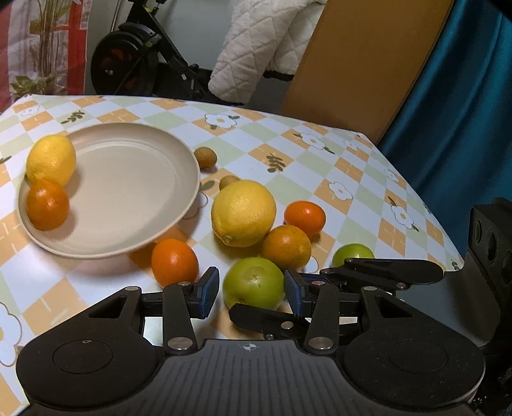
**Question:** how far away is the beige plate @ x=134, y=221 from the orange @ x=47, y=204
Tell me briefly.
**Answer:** 85 millimetres

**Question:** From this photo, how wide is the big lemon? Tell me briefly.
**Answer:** 57 millimetres, roughly.

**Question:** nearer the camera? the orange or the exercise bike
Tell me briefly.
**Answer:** Going with the orange.

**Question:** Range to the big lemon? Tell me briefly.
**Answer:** Somewhere near 193 millimetres.

